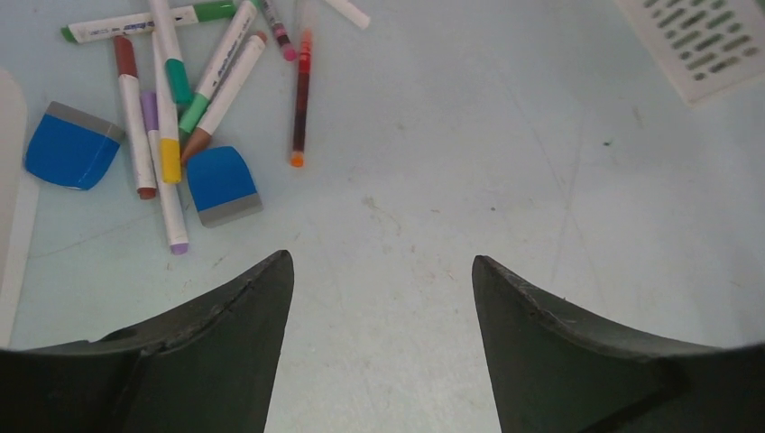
If I tell a helper to swap the blue eraser block at 75,139 with the brown-tipped marker at 200,139, in which direction would they carry the brown-tipped marker at 200,139 across the image, right or left?
left
Should a rope on the brown-tipped marker at 200,139 be pulled rightwards to centre it in the frame?
yes
